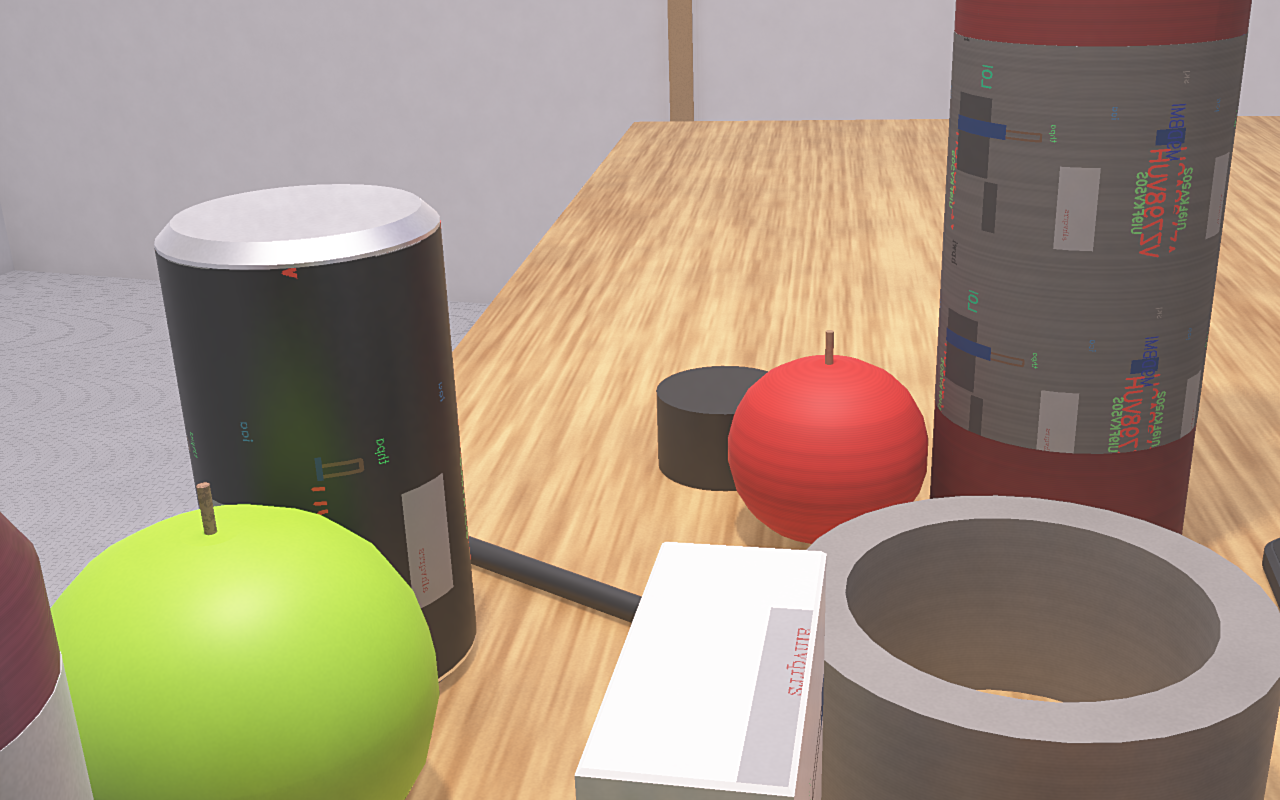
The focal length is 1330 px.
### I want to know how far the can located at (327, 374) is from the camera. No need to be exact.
approx. 30 centimeters

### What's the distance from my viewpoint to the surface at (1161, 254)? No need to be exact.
approx. 35 centimeters

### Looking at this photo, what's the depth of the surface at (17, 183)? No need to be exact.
approx. 332 centimeters

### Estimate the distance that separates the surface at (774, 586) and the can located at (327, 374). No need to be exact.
approx. 12 centimeters

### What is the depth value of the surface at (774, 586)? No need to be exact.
approx. 22 centimeters

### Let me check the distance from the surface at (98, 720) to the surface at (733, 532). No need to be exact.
approx. 22 centimeters

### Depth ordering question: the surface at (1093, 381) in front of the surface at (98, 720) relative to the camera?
no

